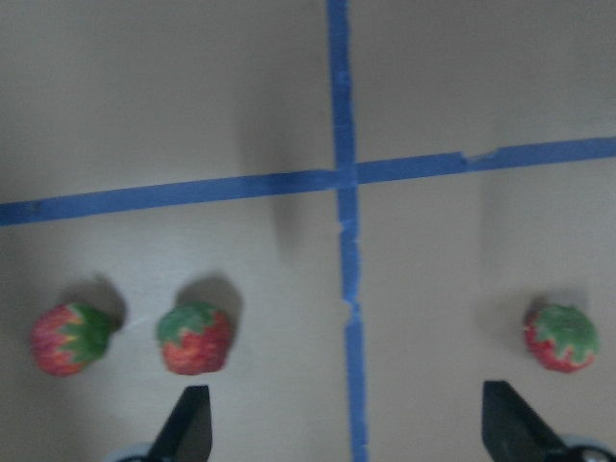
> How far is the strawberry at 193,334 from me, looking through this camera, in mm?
190 mm
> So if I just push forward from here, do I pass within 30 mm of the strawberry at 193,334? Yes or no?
No
